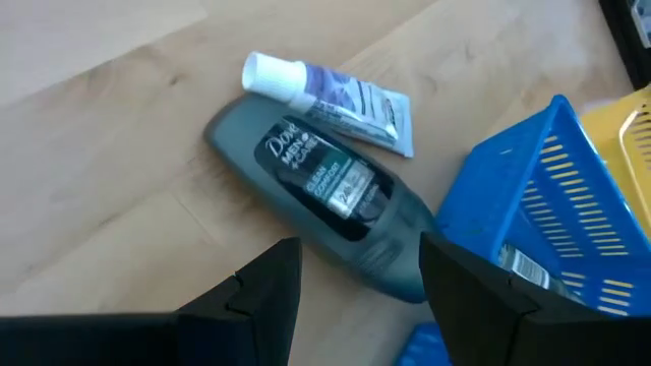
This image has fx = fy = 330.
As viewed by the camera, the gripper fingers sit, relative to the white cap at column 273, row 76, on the right.
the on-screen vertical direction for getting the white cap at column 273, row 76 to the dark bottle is down
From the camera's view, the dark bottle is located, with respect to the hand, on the left.
